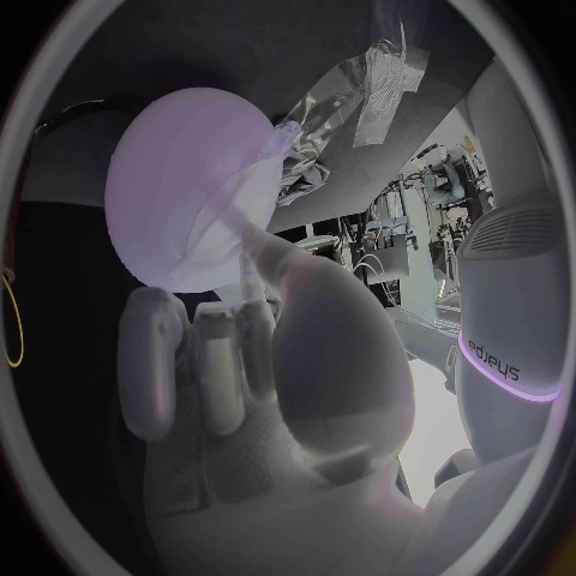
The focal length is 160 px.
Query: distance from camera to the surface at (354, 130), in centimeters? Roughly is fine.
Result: That's 20 cm.
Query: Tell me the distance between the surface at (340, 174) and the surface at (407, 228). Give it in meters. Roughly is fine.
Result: It comes to 1.35 m.
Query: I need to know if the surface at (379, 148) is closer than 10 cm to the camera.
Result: No
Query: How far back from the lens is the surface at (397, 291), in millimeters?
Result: Somewhere near 2623 mm.
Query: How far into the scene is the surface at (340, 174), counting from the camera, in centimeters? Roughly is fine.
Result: 34 cm or so.
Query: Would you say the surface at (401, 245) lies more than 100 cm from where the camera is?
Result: Yes
